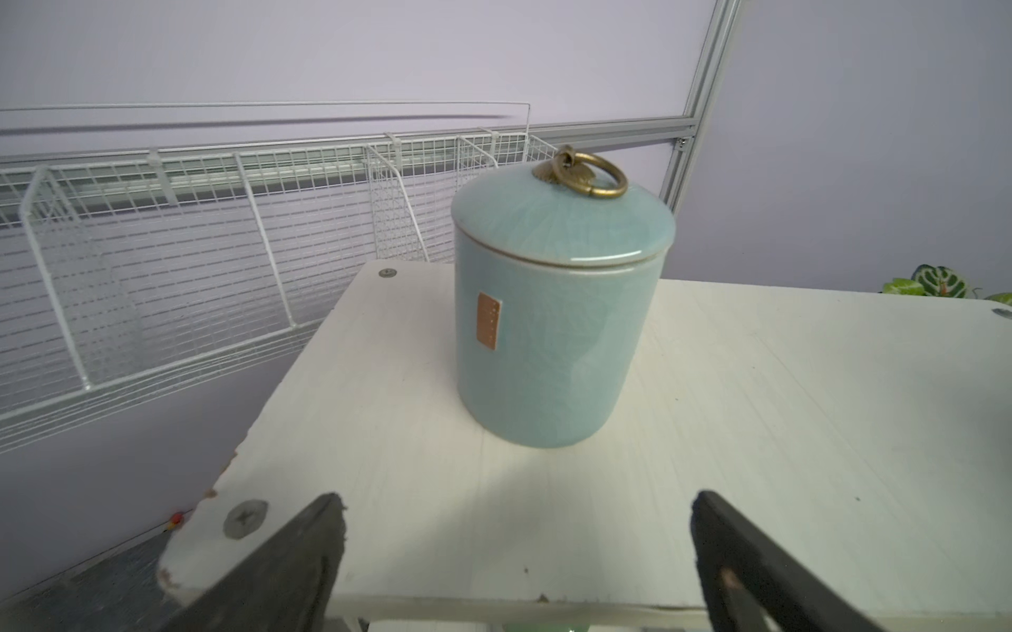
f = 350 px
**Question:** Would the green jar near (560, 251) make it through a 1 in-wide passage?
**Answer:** No.

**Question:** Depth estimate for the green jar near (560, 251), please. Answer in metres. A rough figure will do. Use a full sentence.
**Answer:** Measured from the camera, the green jar near (560, 251) is 0.10 m away.

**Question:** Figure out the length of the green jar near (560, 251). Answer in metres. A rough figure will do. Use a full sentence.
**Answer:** The overall length of the green jar near (560, 251) works out to 0.11 m.

